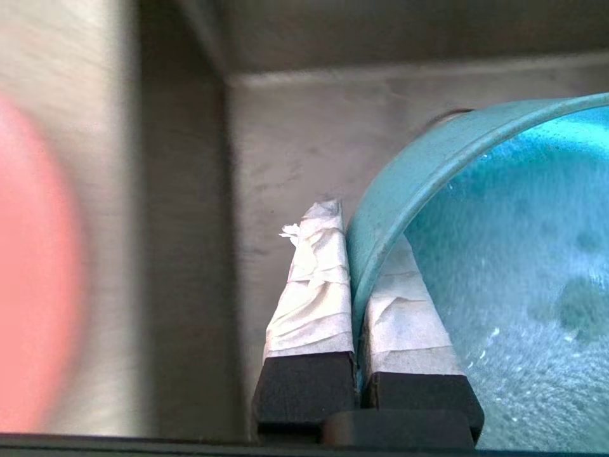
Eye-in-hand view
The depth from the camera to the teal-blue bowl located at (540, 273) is 0.141 m.
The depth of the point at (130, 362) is 0.183 m.
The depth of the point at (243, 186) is 0.416 m.
